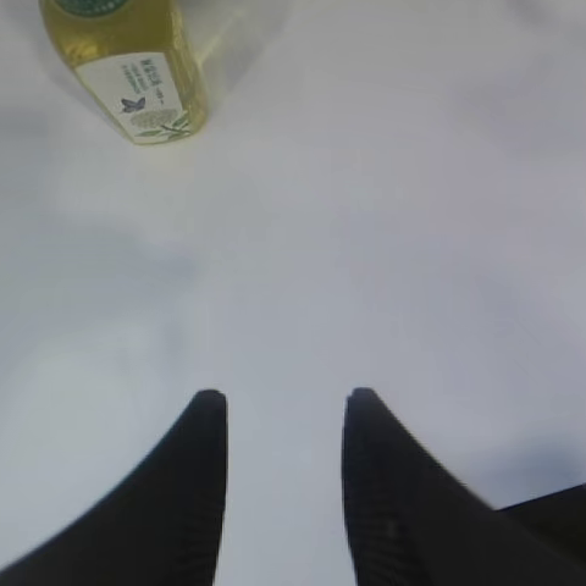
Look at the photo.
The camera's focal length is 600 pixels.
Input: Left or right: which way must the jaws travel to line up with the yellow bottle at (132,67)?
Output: left
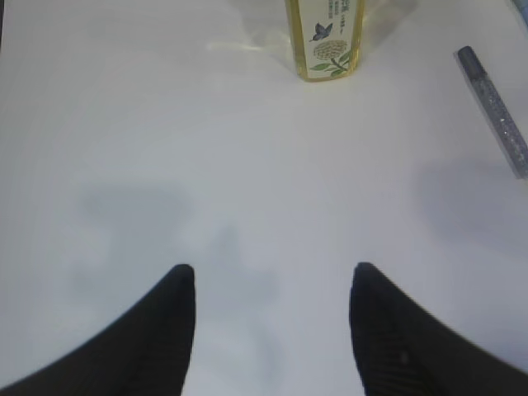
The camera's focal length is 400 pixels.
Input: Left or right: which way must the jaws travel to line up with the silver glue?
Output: right
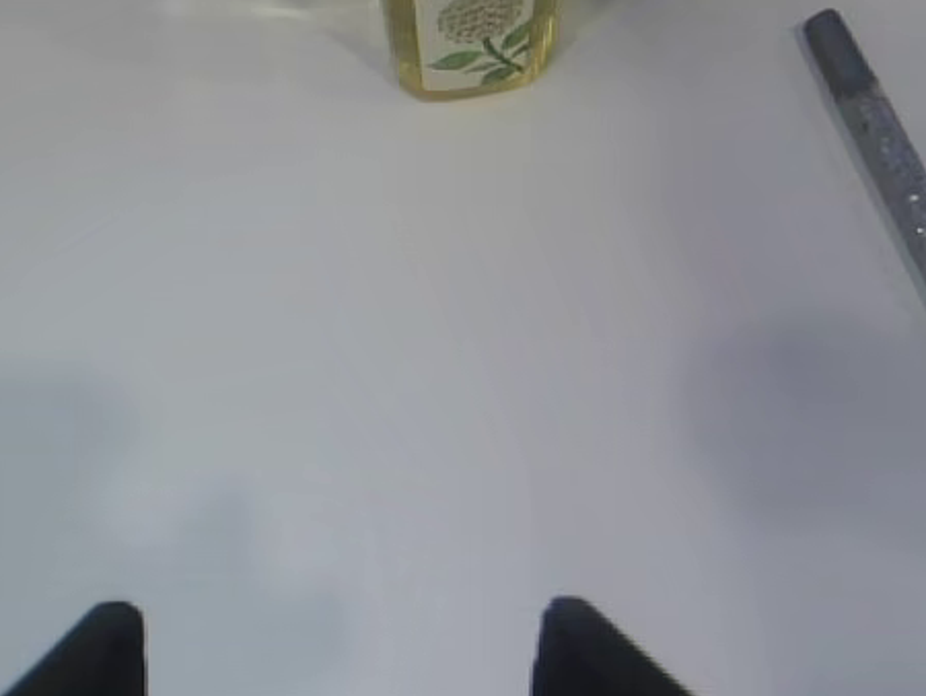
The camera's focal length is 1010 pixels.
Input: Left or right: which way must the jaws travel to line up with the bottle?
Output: right
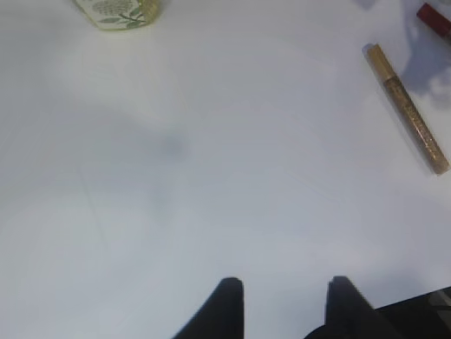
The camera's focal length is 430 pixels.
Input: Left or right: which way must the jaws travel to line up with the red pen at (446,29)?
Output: right
